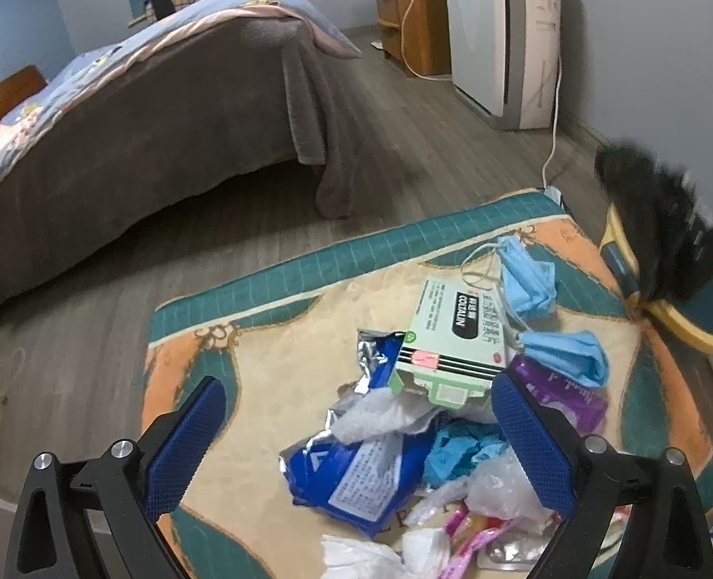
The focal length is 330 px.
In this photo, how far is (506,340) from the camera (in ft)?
0.76

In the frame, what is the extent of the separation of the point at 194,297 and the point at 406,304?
0.757 feet

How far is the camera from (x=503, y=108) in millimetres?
842

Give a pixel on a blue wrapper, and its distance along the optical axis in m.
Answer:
[355, 473], 0.177 m

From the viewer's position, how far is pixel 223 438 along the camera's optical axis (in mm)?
250

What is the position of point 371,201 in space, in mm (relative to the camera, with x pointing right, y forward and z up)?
(35, 764, 208)

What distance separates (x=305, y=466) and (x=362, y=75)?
1710 mm

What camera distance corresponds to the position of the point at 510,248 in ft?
0.91

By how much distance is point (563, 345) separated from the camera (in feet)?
0.67

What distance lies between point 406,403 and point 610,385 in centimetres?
18.3

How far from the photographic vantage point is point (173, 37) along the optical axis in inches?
17.33

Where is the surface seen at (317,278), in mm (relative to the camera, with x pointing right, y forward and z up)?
(-39, 327, 11)

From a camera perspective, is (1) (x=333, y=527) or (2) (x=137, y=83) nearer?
(1) (x=333, y=527)

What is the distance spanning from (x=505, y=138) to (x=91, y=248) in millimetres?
1291

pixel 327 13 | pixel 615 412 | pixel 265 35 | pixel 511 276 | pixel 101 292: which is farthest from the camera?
pixel 327 13

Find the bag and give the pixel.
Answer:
(650, 209)

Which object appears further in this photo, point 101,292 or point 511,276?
point 101,292

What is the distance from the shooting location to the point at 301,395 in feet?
0.88

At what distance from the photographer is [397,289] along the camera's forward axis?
311 mm

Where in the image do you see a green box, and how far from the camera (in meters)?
[457, 333], 0.221 meters
